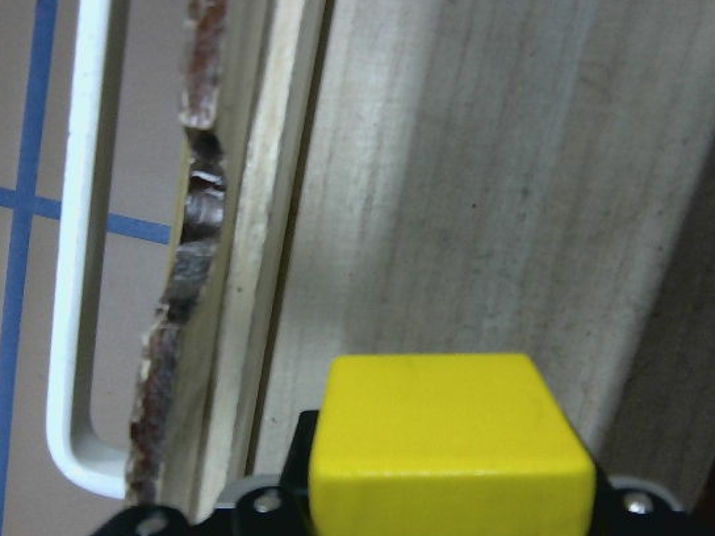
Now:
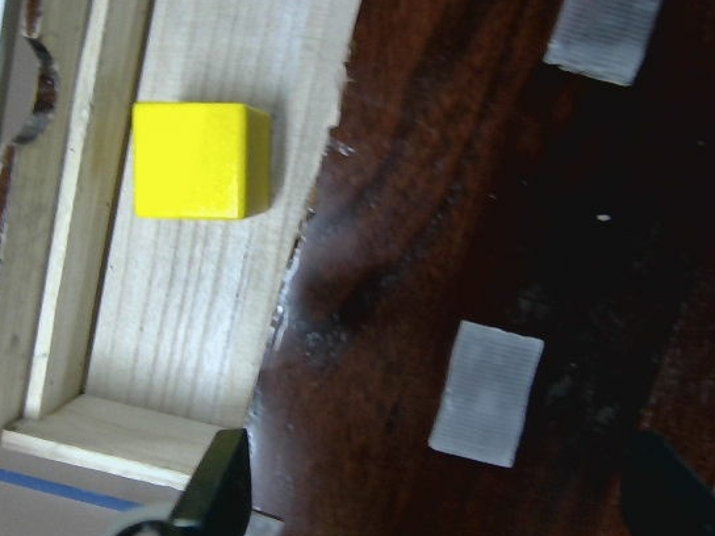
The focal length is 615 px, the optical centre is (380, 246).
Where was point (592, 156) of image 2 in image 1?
out of view
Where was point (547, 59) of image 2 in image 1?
out of view
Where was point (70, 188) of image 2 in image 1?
[234, 352]
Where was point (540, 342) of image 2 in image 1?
out of view
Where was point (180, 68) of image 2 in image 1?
[372, 131]
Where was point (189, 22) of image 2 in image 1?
[387, 58]
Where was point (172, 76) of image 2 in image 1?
[359, 143]
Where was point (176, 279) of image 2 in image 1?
hidden
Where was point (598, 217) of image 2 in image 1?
out of view
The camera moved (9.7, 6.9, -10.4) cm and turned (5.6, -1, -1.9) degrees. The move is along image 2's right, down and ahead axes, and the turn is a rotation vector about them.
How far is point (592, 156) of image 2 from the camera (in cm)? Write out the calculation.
Match in image 1: out of view, so can't triangulate
Depth by eye ≈ 22.4 cm
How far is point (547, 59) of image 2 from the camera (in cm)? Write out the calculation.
Match in image 1: out of view, so can't triangulate
Depth by eye ≈ 21.8 cm
